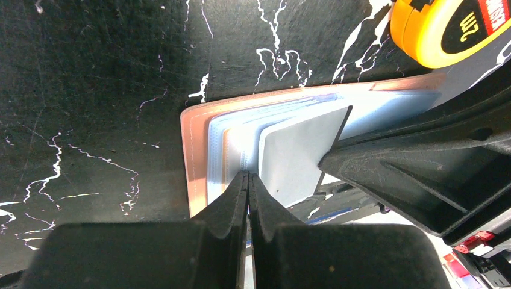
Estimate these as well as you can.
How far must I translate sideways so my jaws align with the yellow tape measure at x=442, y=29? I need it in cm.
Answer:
Right by 7.5 cm.
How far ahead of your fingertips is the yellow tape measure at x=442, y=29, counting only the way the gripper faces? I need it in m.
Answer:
0.015 m.
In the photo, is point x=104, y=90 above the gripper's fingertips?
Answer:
Yes.
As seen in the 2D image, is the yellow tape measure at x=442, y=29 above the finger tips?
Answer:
Yes.
